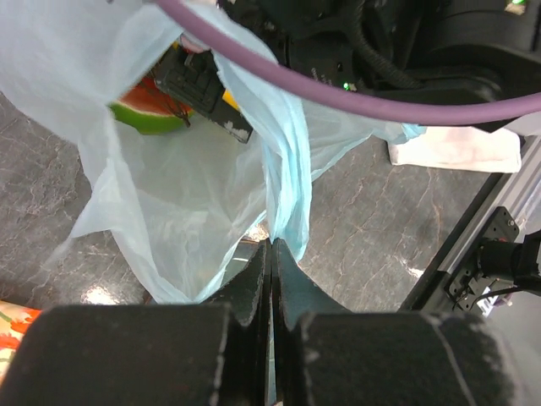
From the lens, the spot at (476, 305) is about 56.7 cm away.
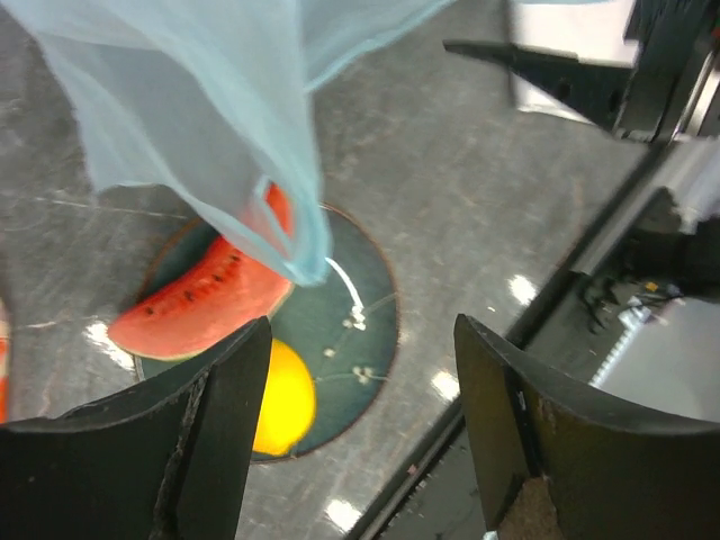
From the lens, the spot at (557, 96) is about 17.2 cm away.
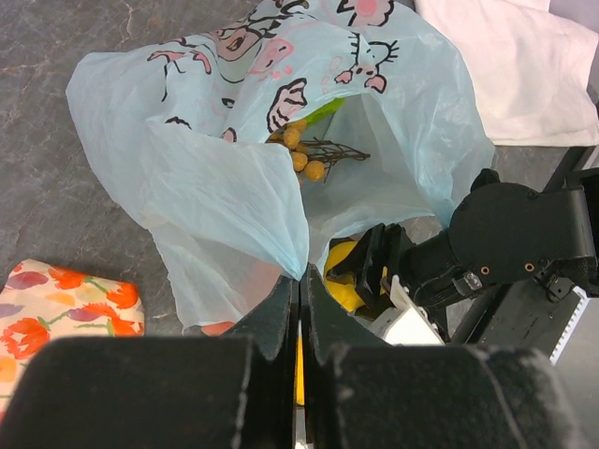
From the lens, the spot at (499, 31) is about 56.6 cm away.
